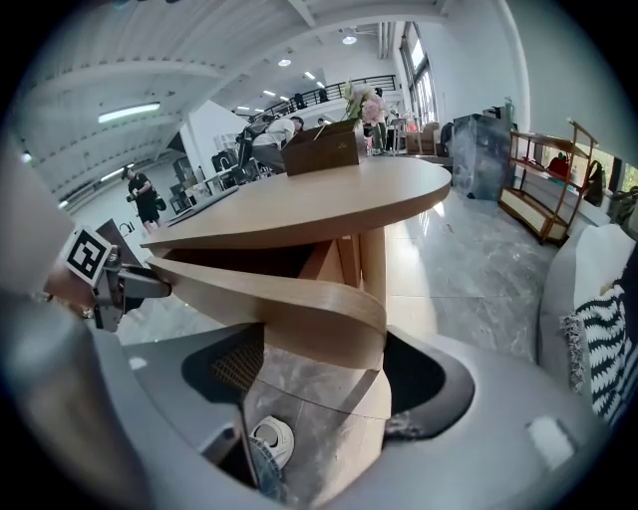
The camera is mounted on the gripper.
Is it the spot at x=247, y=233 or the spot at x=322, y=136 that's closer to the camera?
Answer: The spot at x=247, y=233.
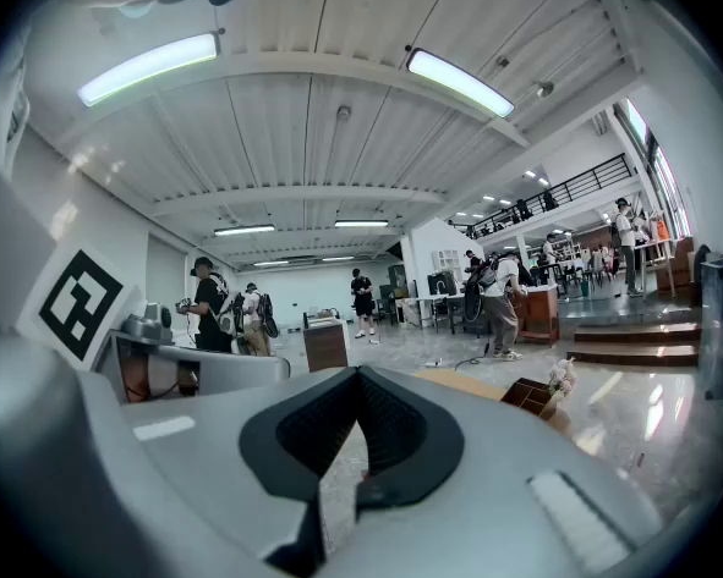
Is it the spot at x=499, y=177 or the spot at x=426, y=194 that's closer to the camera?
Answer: The spot at x=499, y=177.
